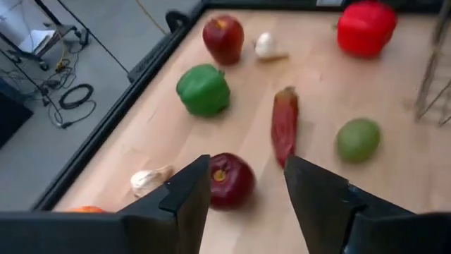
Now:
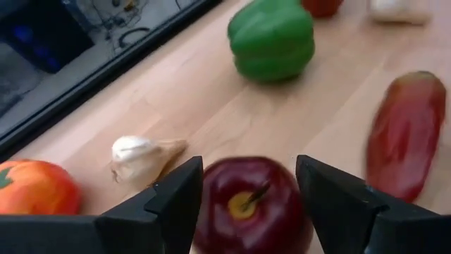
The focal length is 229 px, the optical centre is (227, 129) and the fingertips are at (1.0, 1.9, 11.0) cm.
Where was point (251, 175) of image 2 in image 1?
[218, 162]
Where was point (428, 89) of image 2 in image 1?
[288, 97]
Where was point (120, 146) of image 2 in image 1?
[136, 178]
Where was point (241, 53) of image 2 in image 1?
[189, 103]
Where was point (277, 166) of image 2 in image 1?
[231, 155]
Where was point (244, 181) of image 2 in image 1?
[216, 166]
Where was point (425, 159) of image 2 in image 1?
[293, 132]
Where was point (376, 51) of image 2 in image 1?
[266, 79]
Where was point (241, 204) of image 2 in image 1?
[219, 175]
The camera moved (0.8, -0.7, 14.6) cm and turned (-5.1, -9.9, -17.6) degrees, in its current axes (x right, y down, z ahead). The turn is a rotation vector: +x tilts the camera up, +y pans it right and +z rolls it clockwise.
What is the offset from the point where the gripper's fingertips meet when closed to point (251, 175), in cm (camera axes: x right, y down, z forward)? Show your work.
Same point in image 1: (218, 162)
Lens distortion: small
Without the rotation = (218, 162) rotated by (5.1, 9.9, 17.6) degrees = (251, 144)
Disparity in y = 144 - 175 = -31 px
Pixels from centre = 144 - 129 = 15 px
Depth = (focal length × move down - pixels from centre × move ahead) / disparity = (229 × (-0.7) - 15 × 14.6) / (-31) = (-160.3 - 219) / (-31) = -379.3 / (-31) = 12.2 cm
Right of the camera = (x - centre x) × depth / focal length = (251 - 227) × 12.2 / 229 = 1.3 cm
Down from the camera = (y - centre y) × depth / focal length = (175 - 129) × 12.2 / 229 = 2.5 cm
From the fingertips = (right, down, depth) - fingertips = (1.3, 2.5, 12.2) - (1.0, 1.9, 11.0) = (0.3, 0.6, 1.2) cm
Is that point where the fingertips would close? maybe
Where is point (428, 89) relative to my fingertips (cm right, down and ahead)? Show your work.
Same point in image 1: (288, 97)
Lens distortion: small
Without the rotation = (288, 97) rotated by (5.1, 9.9, 17.6) degrees = (344, 101)
Disparity in x = 344 - 428 = -84 px
Pixels from centre = 344 - 227 = 117 px
Depth = (focal length × move right - pixels from centre × move ahead) / disparity = (229 × 0.8 - 117 × 14.6) / (-84) = (183.2 - 1708.2) / (-84) = -1525 / (-84) = 18.2 cm
Right of the camera ≈ 16.2 cm
Down from the camera ≈ -3.2 cm
From the fingertips = (right, down, depth) - fingertips = (16.2, -3.2, 18.2) - (1.0, 1.9, 11.0) = (15.2, -5.1, 7.2) cm
Is that point where the fingertips would close? no
